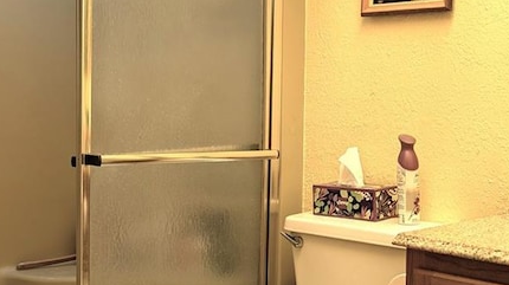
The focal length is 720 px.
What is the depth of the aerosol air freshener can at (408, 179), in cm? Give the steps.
Edge pixels: (409, 135), (408, 223)
Real size ~ 25.0 cm
Size in the image = sqrt((409 - 408)**2 + (223 - 135)**2) = 88 px
Depth = focal length * real size / size in the image = 720 * 25.0 / 88 = 204.5 cm
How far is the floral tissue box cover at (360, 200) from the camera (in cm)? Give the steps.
Edge pixels: (312, 201), (397, 204)
Real size ~ 24.8 cm
Size in the image = sqrt((397 - 312)**2 + (204 - 201)**2) = 85 px
Depth = focal length * real size / size in the image = 720 * 24.8 / 85 = 210.1 cm
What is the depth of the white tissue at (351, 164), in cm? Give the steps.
Edge pixels: (352, 146), (353, 187)
Real size ~ 12.2 cm
Size in the image = sqrt((353 - 352)**2 + (187 - 146)**2) = 41 px
Depth = focal length * real size / size in the image = 720 * 12.2 / 41 = 214.2 cm
